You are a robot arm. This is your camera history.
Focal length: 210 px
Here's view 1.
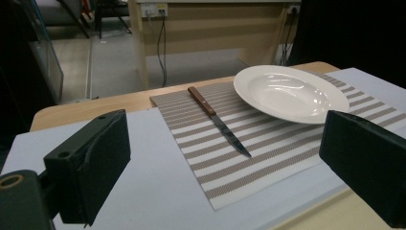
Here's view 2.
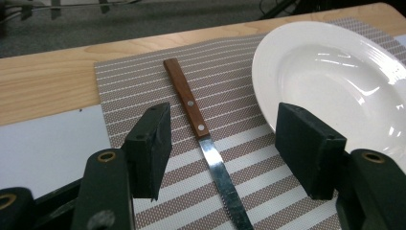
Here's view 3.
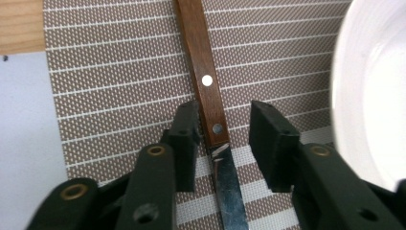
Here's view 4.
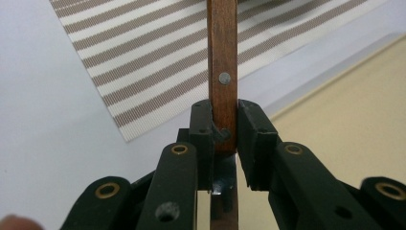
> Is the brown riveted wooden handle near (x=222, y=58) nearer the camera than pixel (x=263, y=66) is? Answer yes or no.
yes
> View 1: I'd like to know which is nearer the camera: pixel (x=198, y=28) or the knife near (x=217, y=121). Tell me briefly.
That's the knife near (x=217, y=121).
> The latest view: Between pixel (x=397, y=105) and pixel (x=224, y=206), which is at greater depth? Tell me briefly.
Pixel (x=397, y=105) is farther.
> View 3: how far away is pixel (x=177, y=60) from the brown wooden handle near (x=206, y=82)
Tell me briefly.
roughly 2.4cm
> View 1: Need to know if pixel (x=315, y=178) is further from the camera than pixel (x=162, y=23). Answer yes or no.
no
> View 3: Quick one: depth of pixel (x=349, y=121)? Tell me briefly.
Somewhere near 10.8cm.
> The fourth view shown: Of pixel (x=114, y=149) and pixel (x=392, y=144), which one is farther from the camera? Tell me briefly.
That would be pixel (x=392, y=144).
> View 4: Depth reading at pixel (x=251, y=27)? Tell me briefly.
Around 23.5cm.
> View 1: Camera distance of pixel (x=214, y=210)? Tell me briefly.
23.7cm or so.
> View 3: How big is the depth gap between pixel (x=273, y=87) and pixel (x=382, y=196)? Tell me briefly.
Pixel (x=273, y=87) is 7.8cm farther back.
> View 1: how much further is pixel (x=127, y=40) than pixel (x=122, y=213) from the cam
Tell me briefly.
246.0cm behind.
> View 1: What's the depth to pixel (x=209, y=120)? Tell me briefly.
Roughly 37.0cm.
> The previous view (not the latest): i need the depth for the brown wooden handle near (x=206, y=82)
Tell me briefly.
Roughly 11.7cm from the viewpoint.
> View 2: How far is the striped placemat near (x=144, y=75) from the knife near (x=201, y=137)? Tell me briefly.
Around 9.7cm, point to point.
